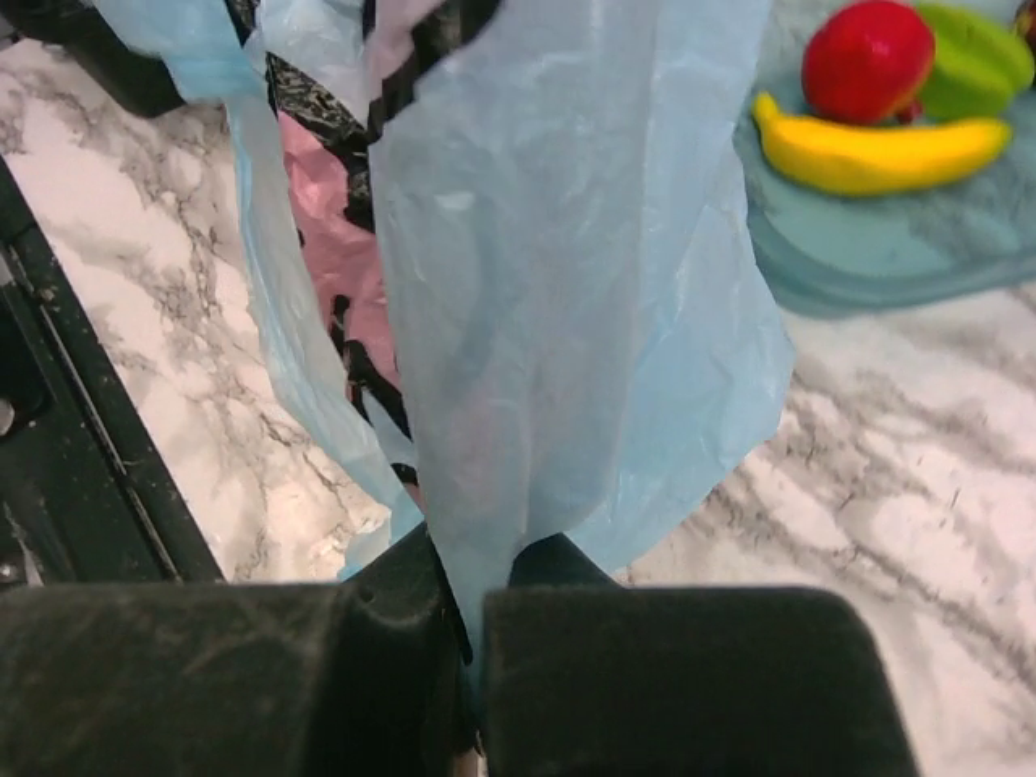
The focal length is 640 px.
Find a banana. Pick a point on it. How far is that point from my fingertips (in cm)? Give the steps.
Where the fingertips would meet: at (496, 476), depth ≈ 14.9 cm
Banana: at (832, 157), depth ≈ 39.2 cm
Forward = object depth − fingertip depth = 39.2 − 14.9 = 24.3 cm
Right of the fingertips ≈ 19.9 cm
Down from the fingertips ≈ -16.5 cm
Total distance = √(forward² + right² + down²) = √(24.3² + 19.9² + (-16.5)²) = 35.5 cm
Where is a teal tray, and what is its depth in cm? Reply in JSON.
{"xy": [836, 258], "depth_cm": 40.8}
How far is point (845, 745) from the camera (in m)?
0.029
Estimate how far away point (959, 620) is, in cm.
33.5
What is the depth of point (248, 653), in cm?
3.2
